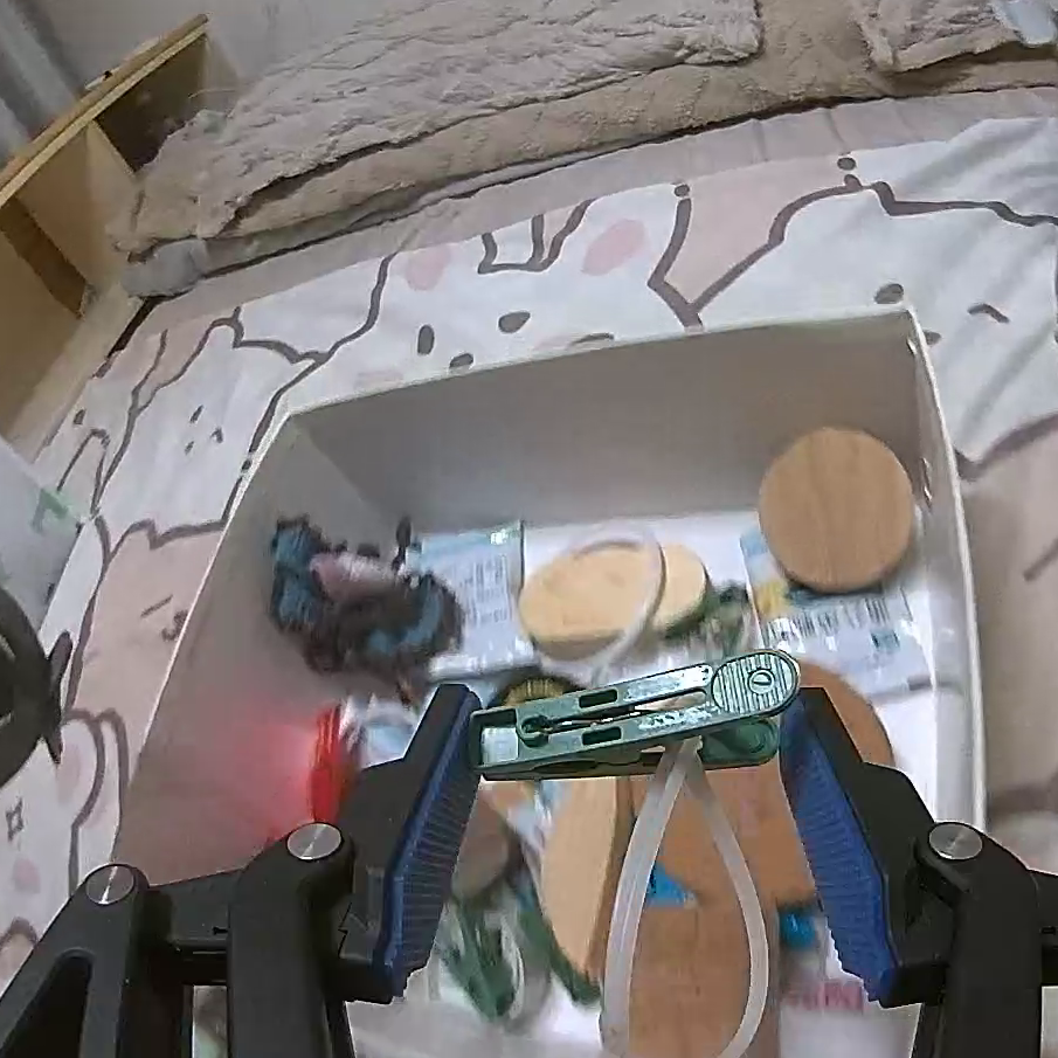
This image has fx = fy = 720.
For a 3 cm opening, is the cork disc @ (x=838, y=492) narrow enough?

No.

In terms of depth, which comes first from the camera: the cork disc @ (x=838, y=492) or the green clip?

The green clip.

